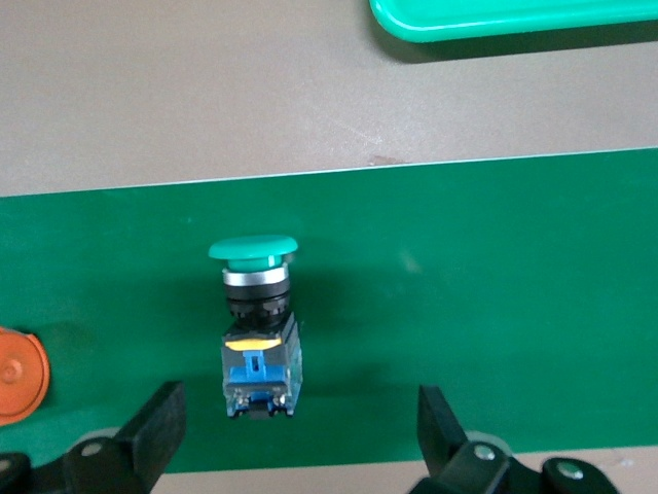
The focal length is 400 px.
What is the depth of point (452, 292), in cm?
19.5
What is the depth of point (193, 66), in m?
0.256
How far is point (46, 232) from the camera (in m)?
0.197
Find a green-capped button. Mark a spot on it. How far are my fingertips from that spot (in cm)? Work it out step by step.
Where the fingertips would meet: at (305, 393), depth ≈ 16.4 cm
Green-capped button: at (259, 252), depth ≈ 16.9 cm
Ahead = object depth − fingertip depth = 16.9 − 16.4 = 0.5 cm
Right of the fingertips ≈ -2.0 cm
Down from the fingertips ≈ -5.8 cm
Distance = √(ahead² + right² + down²) = √(0.5² + (-2.0)² + (-5.8)²) = 6.2 cm
